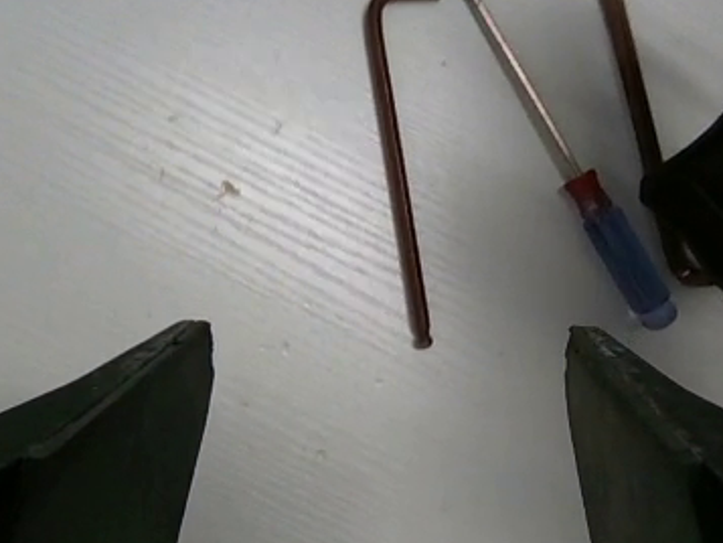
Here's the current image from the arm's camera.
> So how far away from us is the point at <96, 61> in this picture?
[A] 157mm
[B] 289mm
[B] 289mm
> Which sits in front relative to the camera, the point at <51, 495> or the point at <551, 308>?
[A] the point at <551, 308>
[B] the point at <51, 495>
[B] the point at <51, 495>
> The point at <551, 308> from the point at <51, 495>, distance?
[A] 263mm
[B] 381mm
[A] 263mm
> How much further away from here is the point at <262, 84> than the point at <146, 390>?
[A] 185mm
[B] 848mm
[C] 86mm
[D] 396mm
[A] 185mm
> Looking at this photo, what's the depth of the point at <659, 278>?
[A] 178mm
[B] 330mm
[B] 330mm
> Give me the depth of the point at <207, 126>.
[A] 145mm
[B] 607mm
[C] 297mm
[C] 297mm
